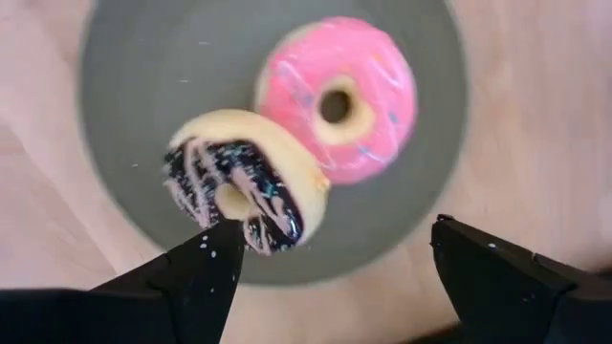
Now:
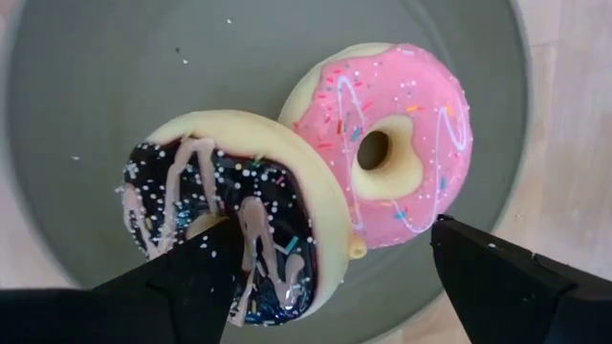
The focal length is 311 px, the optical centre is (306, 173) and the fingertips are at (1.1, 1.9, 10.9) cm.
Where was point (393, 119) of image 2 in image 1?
[335, 80]
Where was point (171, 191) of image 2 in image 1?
[192, 175]
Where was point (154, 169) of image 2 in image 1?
[179, 163]
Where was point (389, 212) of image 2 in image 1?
[354, 150]
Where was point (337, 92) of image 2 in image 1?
[282, 74]
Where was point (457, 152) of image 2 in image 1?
[395, 89]
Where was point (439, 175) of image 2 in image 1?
[387, 112]
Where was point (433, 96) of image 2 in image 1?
[360, 51]
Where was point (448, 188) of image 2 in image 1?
[400, 120]
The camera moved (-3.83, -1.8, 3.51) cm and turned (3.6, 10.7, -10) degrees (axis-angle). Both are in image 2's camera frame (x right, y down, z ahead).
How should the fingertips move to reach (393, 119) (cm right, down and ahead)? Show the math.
In image 1: (335, 80)
Lens distortion: small
Corrected for the turn = (335, 80) rotated by (-3.6, -10.7, 10) degrees = (291, 103)
Shift in x = 291 − 393 = -102 px
Pixels from centre = 291 − 306 = -15 px
Depth = (focal length × move right − pixels from centre × move ahead) / shift = (311 × (-3.83) − (-15) × 3.51) / (-102) = (-1191.13 − (-52.65)) / (-102) = -1138.48 / (-102) = 11.2 cm
Right of the camera = (x − centre x) × depth / focal length = (393 − 306) × 11.2 / 311 = 3.1 cm
Down from the camera = (y − centre y) × depth / focal length = (119 − 173) × 11.2 / 311 = -1.9 cm
Offset = (right, down, depth) − fingertips = (3.1, -1.9, 11.2) − (1.1, 1.9, 10.9) = (2.0, -3.8, 0.3) cm
Between the fingers? no
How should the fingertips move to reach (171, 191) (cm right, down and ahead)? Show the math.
In image 1: (192, 175)
Lens distortion: small
Corrected for the turn = (192, 175) rotated by (-3.6, -10.7, 10) degrees = (120, 169)
Shift in x = 120 − 171 = -51 px
Pixels from centre = 120 − 306 = -186 px
Depth = (focal length × move right − pixels from centre × move ahead) / shift = (311 × (-3.83) − (-186) × 3.51) / (-51) = (-1191.13 − (-652.86)) / (-51) = -538.27 / (-51) = 10.6 cm
Right of the camera = (x − centre x) × depth / focal length = (171 − 306) × 10.6 / 311 = -4.6 cm
Down from the camera = (y − centre y) × depth / focal length = (191 − 173) × 10.6 / 311 = 0.6 cm
Offset = (right, down, depth) − fingertips = (-4.6, 0.6, 10.6) − (1.1, 1.9, 10.9) = (-5.7, -1.3, -0.3) cm
Between the fingers? no
